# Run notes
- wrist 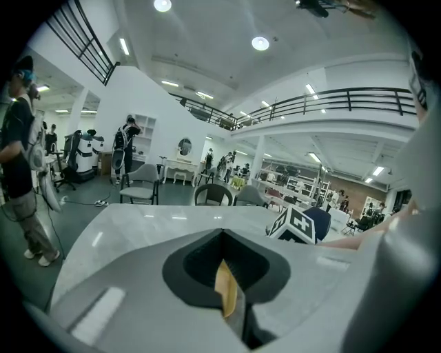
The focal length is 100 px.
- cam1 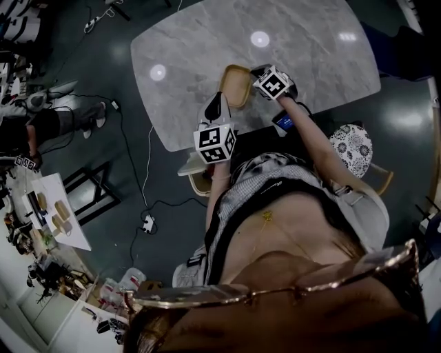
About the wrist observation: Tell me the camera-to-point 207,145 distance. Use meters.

5.08 m

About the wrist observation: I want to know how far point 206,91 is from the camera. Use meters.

5.69 m

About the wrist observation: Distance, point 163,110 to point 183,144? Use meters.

1.22 m

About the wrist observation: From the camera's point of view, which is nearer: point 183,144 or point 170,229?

point 170,229

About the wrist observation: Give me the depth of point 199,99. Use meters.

6.29 m

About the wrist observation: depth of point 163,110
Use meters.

2.56 m

